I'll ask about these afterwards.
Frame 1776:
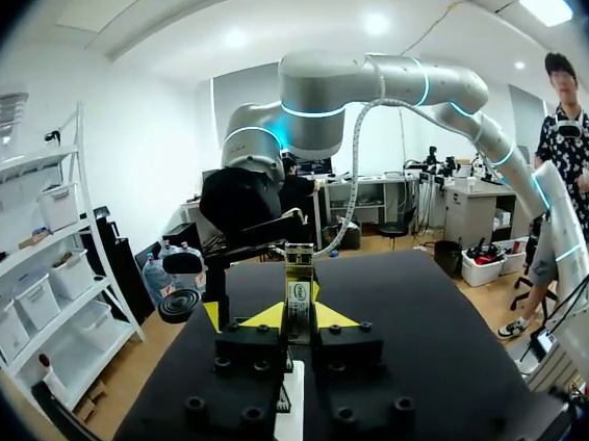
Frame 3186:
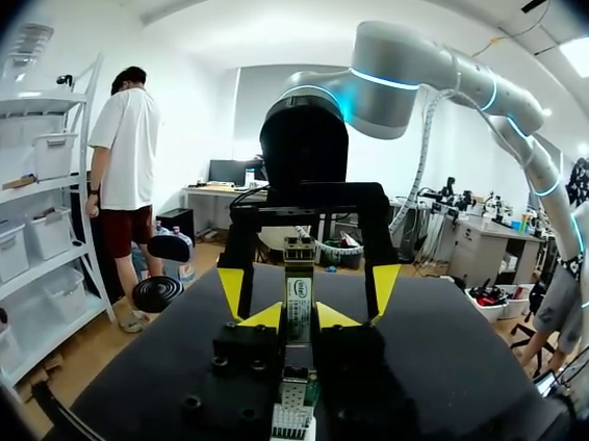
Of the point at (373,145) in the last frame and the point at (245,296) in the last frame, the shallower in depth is the point at (245,296) in the last frame.
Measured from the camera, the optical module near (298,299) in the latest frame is 0.4 feet away.
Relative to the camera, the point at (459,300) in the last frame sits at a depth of 1.3 feet.
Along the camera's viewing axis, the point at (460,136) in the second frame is 7.4 feet out.
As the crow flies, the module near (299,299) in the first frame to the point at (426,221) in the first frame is 8.7 feet.
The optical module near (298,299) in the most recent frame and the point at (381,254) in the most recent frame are 0.2 feet apart.
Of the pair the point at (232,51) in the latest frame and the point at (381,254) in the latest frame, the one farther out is the point at (232,51) in the latest frame.
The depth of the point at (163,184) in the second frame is 7.2 feet.
